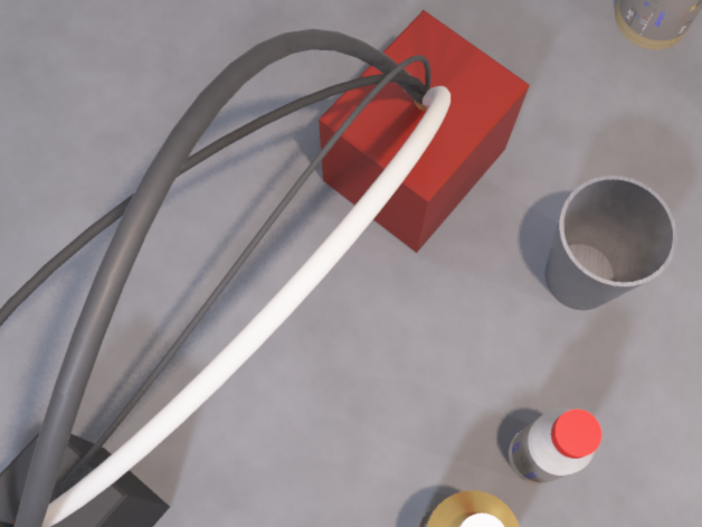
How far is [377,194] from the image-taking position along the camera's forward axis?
392 mm

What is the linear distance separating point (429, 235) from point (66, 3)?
1.308 ft

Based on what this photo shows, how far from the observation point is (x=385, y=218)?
0.701 metres

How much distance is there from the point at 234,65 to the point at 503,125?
33.4 centimetres

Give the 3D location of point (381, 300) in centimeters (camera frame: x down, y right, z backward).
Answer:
(3.0, 2.5, -70.3)

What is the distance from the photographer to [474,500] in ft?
1.813

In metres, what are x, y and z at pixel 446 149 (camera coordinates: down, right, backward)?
(-0.083, 0.070, -0.622)

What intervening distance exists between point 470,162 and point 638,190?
127 millimetres

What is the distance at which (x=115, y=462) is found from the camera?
0.390 metres

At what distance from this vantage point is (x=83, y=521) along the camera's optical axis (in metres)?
0.519

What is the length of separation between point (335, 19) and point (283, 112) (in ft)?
1.179

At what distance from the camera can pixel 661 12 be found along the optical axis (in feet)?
2.401

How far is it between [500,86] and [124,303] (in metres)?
0.345

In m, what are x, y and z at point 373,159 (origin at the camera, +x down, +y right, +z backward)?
(-0.076, 0.017, -0.620)

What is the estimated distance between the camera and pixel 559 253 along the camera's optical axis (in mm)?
625

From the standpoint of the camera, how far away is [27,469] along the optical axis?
52.9 centimetres

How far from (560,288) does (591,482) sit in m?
0.153

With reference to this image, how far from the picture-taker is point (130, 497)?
1.750 feet
